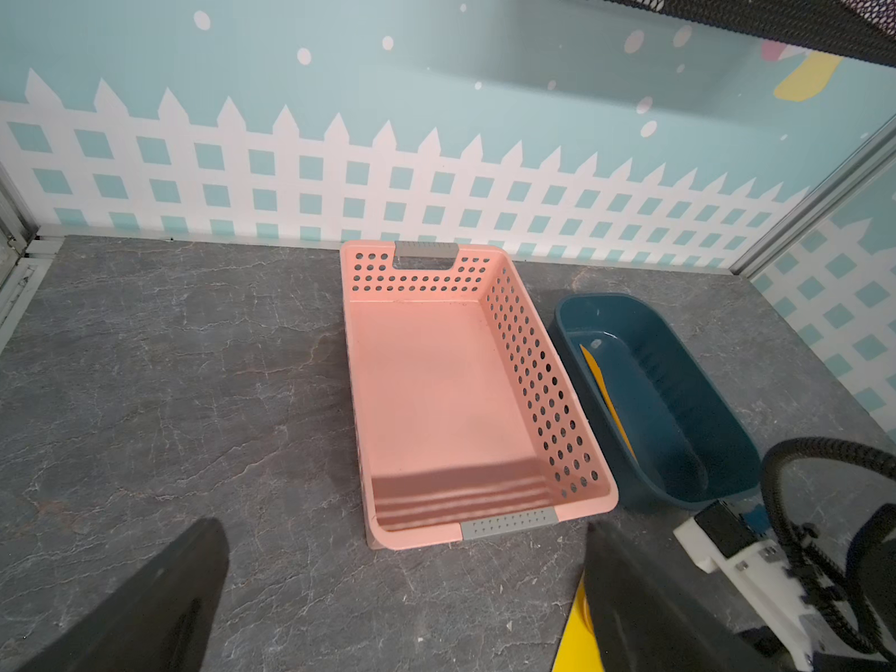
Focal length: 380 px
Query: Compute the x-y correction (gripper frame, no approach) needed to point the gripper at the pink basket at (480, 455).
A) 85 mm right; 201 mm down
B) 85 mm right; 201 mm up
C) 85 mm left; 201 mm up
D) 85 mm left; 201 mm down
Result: A
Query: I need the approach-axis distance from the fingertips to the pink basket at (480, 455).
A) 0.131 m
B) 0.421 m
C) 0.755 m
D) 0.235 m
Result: D
